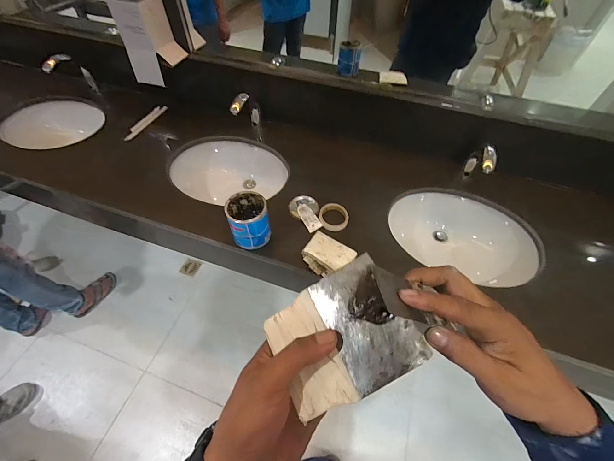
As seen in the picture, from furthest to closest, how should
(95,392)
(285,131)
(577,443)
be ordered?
(95,392), (285,131), (577,443)

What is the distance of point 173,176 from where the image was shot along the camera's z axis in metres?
1.072

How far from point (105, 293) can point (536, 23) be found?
320.1 cm

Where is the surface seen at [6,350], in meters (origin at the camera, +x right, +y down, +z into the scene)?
(-1.472, 0.588, 1.383)

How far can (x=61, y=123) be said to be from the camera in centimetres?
117.3

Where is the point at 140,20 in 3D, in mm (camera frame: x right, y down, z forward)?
(-526, -660, 890)

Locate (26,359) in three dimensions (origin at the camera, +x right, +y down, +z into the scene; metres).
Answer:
(-1.354, 0.621, 1.361)

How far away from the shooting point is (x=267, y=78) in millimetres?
1002

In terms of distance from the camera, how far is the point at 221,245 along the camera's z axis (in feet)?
2.910

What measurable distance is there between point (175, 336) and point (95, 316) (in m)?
0.455

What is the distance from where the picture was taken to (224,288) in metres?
1.631

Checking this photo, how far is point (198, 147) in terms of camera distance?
3.595ft

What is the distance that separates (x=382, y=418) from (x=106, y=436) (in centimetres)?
119.5

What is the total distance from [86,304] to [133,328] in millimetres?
308

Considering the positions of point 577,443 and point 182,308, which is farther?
point 182,308

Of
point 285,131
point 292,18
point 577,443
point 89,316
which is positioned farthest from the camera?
point 292,18

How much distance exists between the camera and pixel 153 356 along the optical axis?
4.535ft

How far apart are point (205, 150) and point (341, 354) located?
1.077 m

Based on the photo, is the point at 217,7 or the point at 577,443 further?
the point at 217,7

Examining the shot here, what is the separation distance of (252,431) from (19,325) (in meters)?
1.889

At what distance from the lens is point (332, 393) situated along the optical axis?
0.670 feet

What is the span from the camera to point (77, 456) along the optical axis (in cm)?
116.6

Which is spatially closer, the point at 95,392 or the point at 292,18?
the point at 95,392
